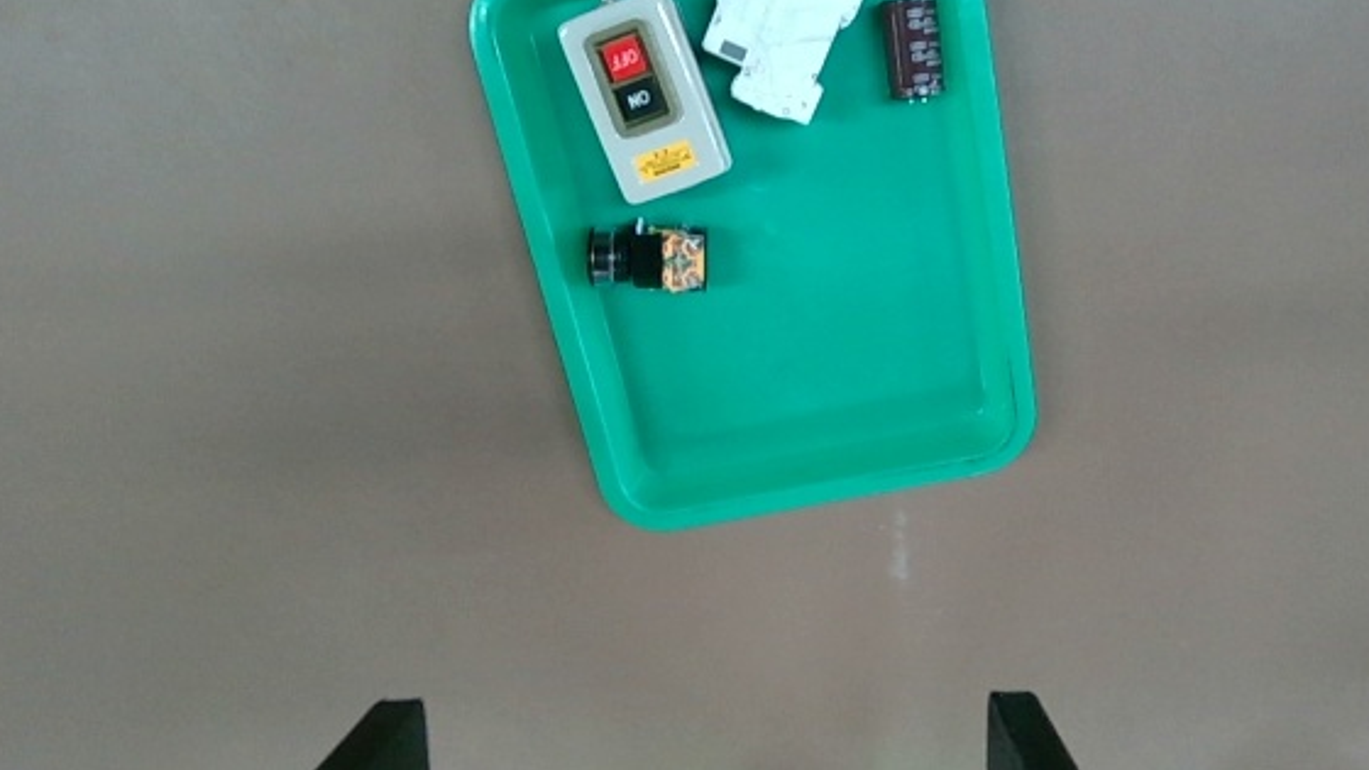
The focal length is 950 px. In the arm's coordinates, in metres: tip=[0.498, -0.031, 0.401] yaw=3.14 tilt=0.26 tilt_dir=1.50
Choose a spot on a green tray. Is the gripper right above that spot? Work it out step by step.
Green tray: at (849, 358)
Going straight down, the gripper lands at: (765, 223)
Gap right in the picture: about 0.048 m
Gap up in the picture: about -0.082 m
Picture right, in the arm's axes = (cos(yaw), sin(yaw)) = (cos(3.14), sin(3.14)) = (-1.000, 0.002)
Picture up, in the arm's axes = (-sin(yaw), cos(yaw)) = (-0.002, -1.000)
Move = gap right * picture right + gap up * picture up = 0.048 * (-1.000, 0.002) + (-0.082) * (-0.002, -1.000) = (-0.048, 0.082) m
Goal = tip + move = (0.498, -0.031) + (-0.048, 0.082) = (0.450, 0.051) m
Distance to move = sqrt((-0.048)^2 + 0.082^2) = 0.095 m
Lined up (within 0.02 m)? 0.095 >= 0.02, so no
